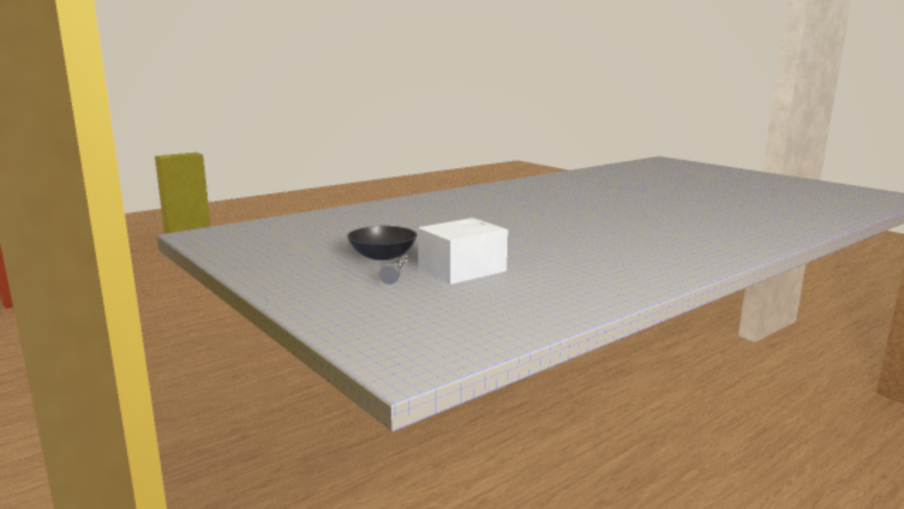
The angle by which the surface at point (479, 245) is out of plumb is 0°.
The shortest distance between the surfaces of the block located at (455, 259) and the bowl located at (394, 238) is 3.2 cm.
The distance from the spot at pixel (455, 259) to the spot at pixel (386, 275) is 9.9 cm.
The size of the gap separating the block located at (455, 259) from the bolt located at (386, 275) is 1.6 cm.
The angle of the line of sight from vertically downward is 73°.
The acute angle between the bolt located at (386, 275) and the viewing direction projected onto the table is 12°.
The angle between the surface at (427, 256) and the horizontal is 90°.
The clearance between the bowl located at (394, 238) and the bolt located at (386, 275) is 1.8 cm.
